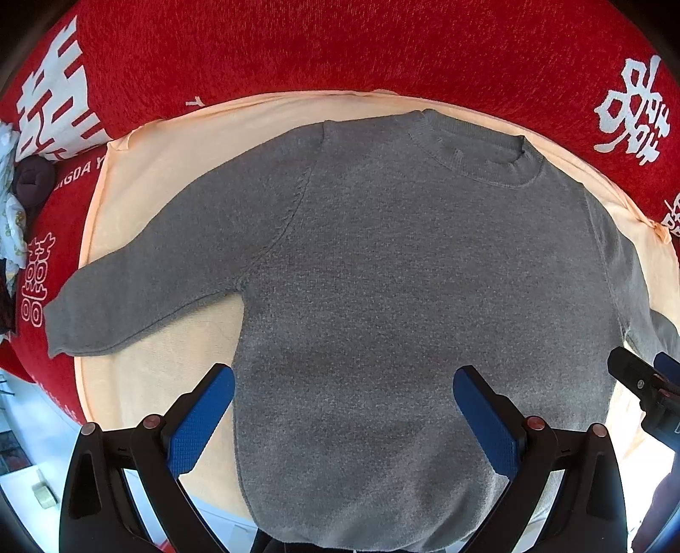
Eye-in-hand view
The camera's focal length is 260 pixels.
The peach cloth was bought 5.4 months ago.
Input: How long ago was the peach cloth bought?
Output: 5.4 months ago
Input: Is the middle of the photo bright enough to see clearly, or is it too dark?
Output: Bright enough to see clearly
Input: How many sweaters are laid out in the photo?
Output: One sweater
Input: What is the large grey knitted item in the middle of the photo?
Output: It is a long-sleeved sweater.
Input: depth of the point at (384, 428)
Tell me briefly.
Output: From where the picture was taken, the point at (384, 428) is about 16.8 centimeters away.
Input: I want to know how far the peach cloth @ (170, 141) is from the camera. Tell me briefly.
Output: From where the picture was taken, the peach cloth @ (170, 141) is about 26.2 centimeters away.
